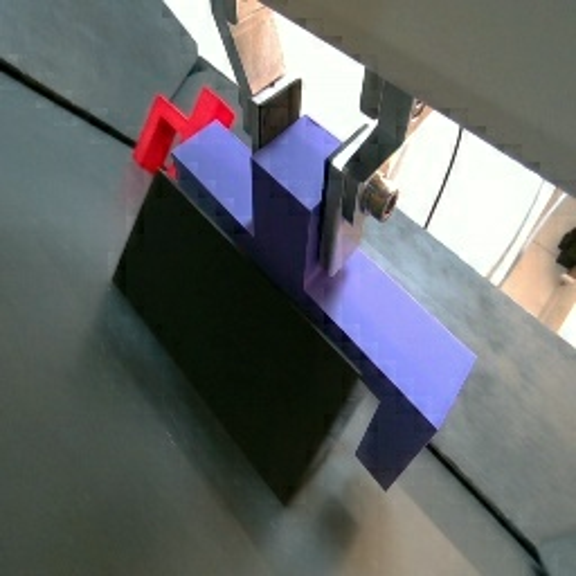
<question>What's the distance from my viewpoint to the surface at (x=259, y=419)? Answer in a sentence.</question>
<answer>I'd estimate 14.3 centimeters.</answer>
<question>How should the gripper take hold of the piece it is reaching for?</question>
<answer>By the raised block on top</answer>
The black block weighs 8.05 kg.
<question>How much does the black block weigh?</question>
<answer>8.05 kg</answer>
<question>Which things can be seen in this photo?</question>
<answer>A purple piece with a raised block, a black block, a red angular piece, metal gripper fingers and a grey surface.</answer>
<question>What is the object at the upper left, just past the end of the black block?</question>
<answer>It is a small, bright red angular piece with a zigzag shape.</answer>
